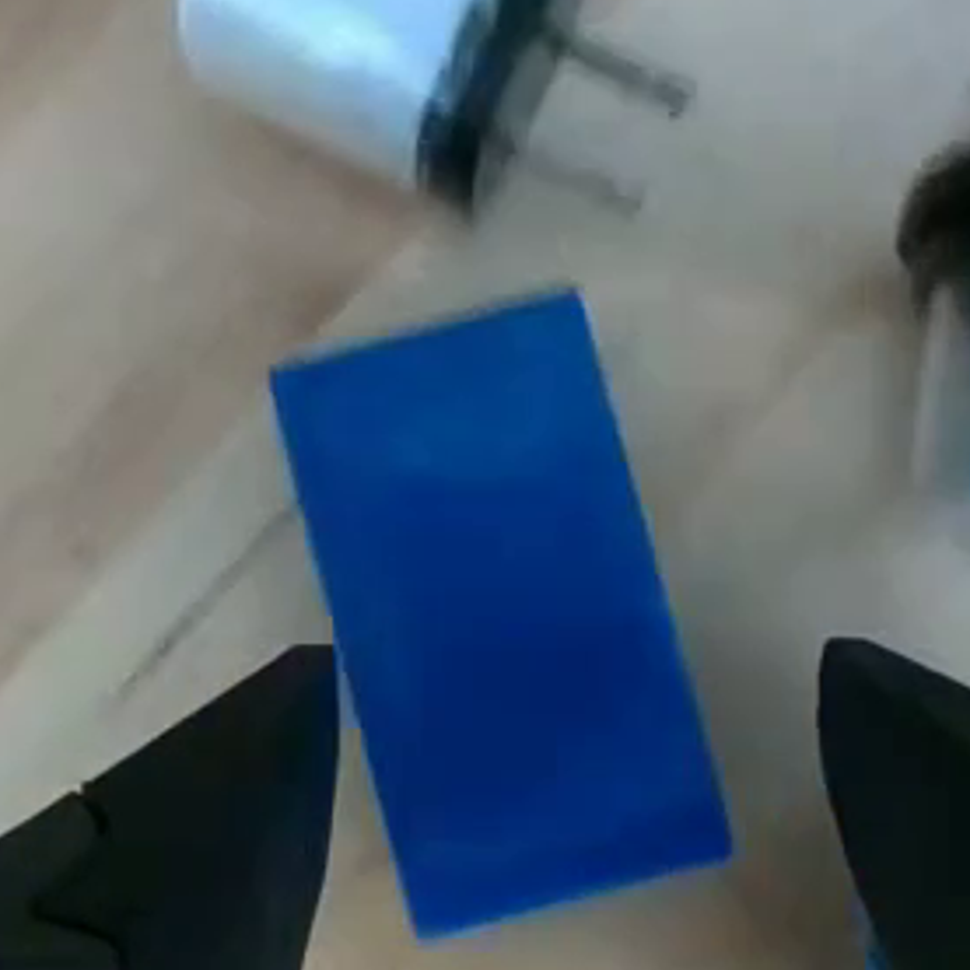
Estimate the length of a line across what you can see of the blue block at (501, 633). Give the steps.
True size: about 6.2 cm
Edges: (416, 330), (577, 899)
Size in the image = sqrt((577 - 416)^2 + (899 - 330)^2) = 591 px
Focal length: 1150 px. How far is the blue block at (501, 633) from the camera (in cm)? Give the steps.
Depth = focal length * true size / size in the image = 1150 * 6.2 / 591 = 12.1 cm
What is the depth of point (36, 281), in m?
0.135
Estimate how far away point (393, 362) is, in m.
0.121
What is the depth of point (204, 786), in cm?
7.5
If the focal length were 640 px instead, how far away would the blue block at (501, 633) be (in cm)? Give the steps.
Depth = focal length * true size / size in the image = 640 * 6.2 / 591 = 6.7 cm
